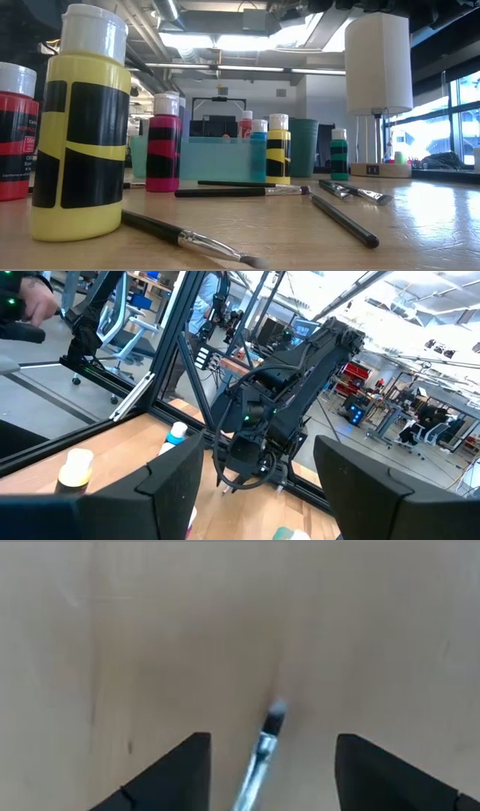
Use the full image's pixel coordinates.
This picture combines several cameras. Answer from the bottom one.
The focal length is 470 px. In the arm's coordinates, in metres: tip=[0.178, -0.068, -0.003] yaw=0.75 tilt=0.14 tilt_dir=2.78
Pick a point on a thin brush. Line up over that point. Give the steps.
Thin brush: at (252, 789)
Spot straight below the gripper: (271, 738)
Error right in the image ≈ -0.004 m
Error up in the image ≈ -0.014 m
Image right, in the arm's axes = (cos(yaw), sin(yaw)) = (cos(0.75), sin(0.75)) = (0.732, 0.682)
Image up, in the arm's axes = (-sin(yaw), cos(yaw)) = (-0.682, 0.732)
Move = error right × image right + error up × image up = -0.004 × (0.732, 0.682) + (-0.014) × (-0.682, 0.732) = (0.007, -0.013) m
New position = tip + move = (0.178, -0.068) + (0.007, -0.013) = (0.185, -0.081) m
Length of the move = √(0.007² + (-0.013)²) = 0.015 m
Lined up before moving (within 0.02 m)? 0.015 < 0.02, so yes
